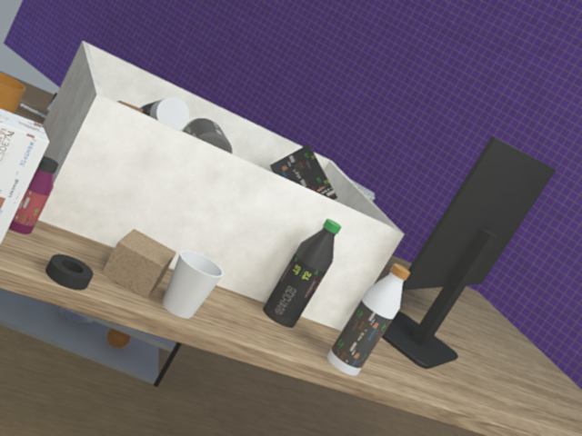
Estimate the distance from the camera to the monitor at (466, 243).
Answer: The scene depth at the monitor at (466, 243) is 1.55 meters.
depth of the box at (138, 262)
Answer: Measured from the camera, the box at (138, 262) is 1.15 meters away.
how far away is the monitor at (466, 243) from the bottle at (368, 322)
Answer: A straight line from the bottle at (368, 322) to the monitor at (466, 243) would be 0.37 meters long.
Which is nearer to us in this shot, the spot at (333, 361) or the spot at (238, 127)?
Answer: Between the spot at (333, 361) and the spot at (238, 127), the lens is nearest to the spot at (333, 361).
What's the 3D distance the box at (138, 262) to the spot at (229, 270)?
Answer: Measured in 3D, the distance from the box at (138, 262) to the spot at (229, 270) is 0.24 meters.
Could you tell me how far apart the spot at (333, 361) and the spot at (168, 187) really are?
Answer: A string stretched from the spot at (333, 361) to the spot at (168, 187) would measure 0.40 meters.
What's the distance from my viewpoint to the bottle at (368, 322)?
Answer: From where the picture was taken, the bottle at (368, 322) is about 1.28 meters away.
